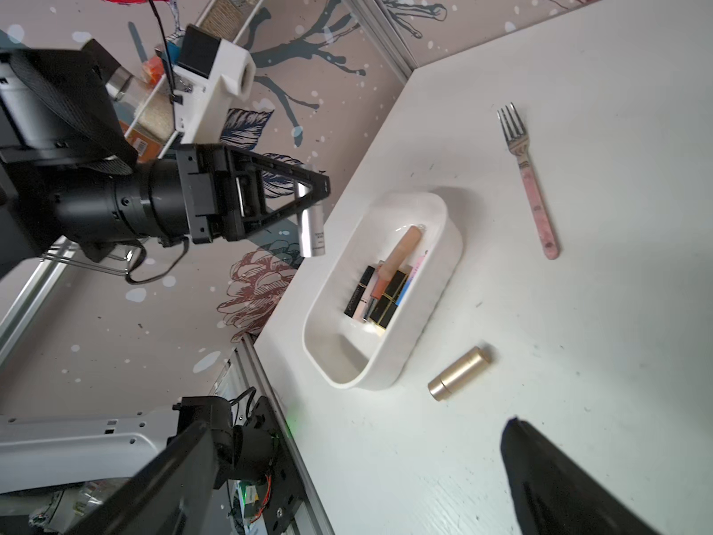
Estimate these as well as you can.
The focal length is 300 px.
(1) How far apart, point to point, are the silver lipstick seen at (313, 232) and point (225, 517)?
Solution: about 46.1 centimeters
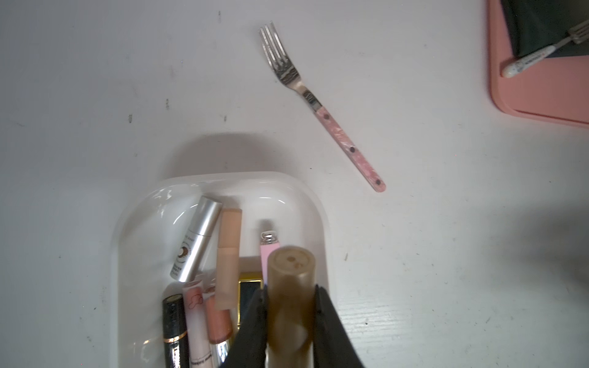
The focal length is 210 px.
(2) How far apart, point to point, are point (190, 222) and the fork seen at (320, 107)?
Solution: about 17.9 centimeters
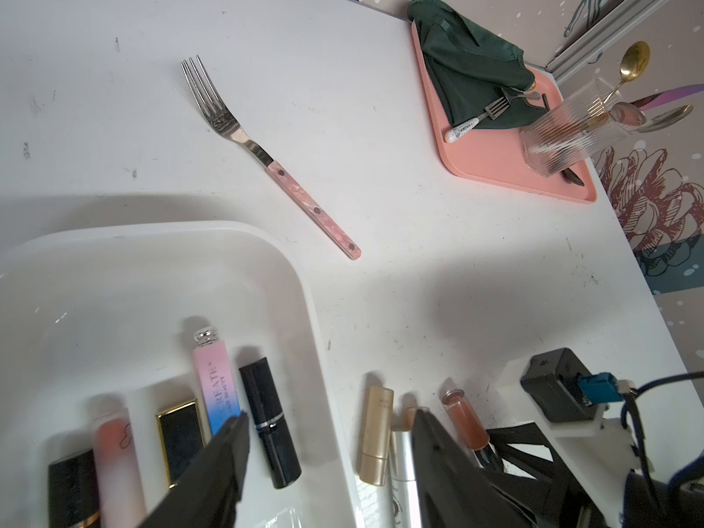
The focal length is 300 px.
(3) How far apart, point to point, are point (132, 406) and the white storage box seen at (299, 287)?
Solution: about 12.4 centimeters
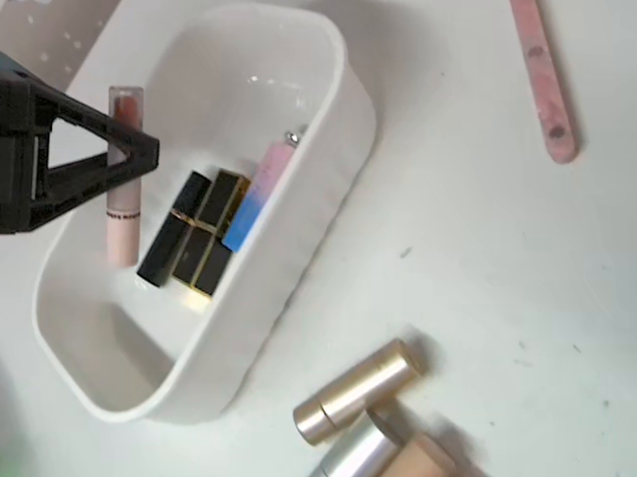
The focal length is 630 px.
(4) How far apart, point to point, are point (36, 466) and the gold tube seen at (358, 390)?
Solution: about 26.2 centimeters
